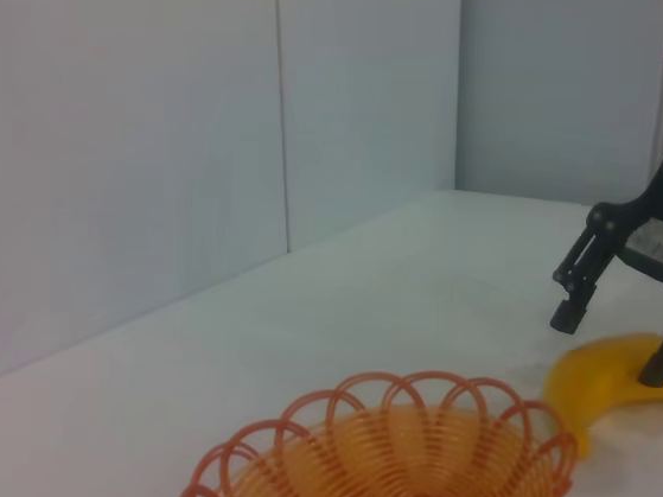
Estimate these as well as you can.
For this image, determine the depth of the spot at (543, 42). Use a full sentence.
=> The distance between the lens and the spot at (543, 42) is 88.8 cm.
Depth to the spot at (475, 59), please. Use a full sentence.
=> The spot at (475, 59) lies at roughly 93.7 cm from the camera.
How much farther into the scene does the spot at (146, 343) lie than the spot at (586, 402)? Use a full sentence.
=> The additional distance from the camera to the spot at (146, 343), beyond the spot at (586, 402), is 12.2 cm.
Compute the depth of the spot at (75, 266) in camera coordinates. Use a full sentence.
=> Measured from the camera, the spot at (75, 266) is 50.1 cm away.
